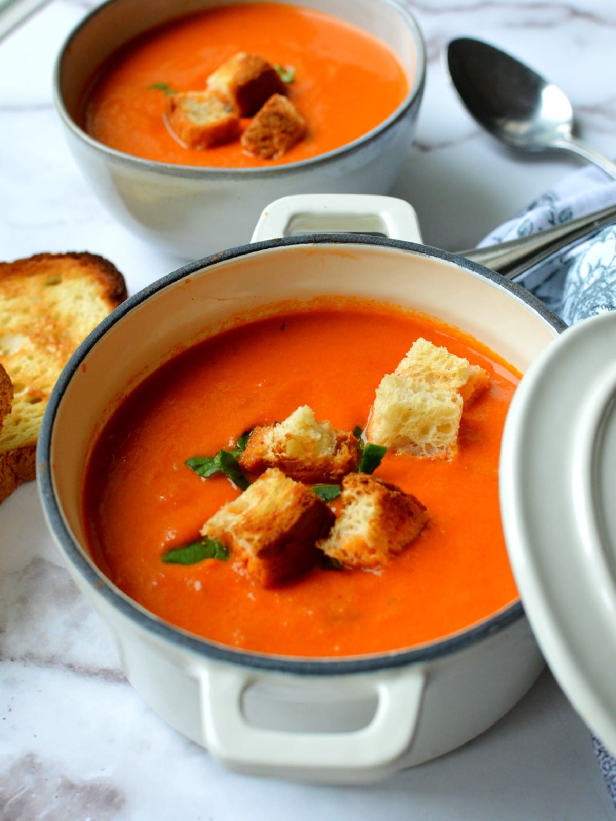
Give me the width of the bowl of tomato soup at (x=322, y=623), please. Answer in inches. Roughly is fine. Close to 7 in.
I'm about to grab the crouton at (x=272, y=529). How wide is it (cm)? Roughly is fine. I'd say 4 cm.
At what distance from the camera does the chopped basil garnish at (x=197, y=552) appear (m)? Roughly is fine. Roughly 0.38 m.
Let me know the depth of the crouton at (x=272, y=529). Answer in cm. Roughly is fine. Maybe 36 cm.
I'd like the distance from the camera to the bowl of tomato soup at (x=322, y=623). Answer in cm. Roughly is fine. Around 36 cm.
